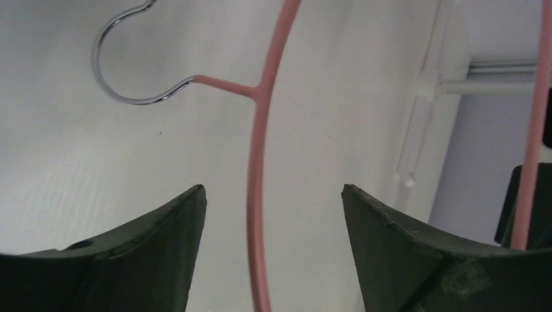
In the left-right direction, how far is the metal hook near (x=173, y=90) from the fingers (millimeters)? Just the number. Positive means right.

-66

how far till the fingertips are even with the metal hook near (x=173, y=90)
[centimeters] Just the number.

6.8

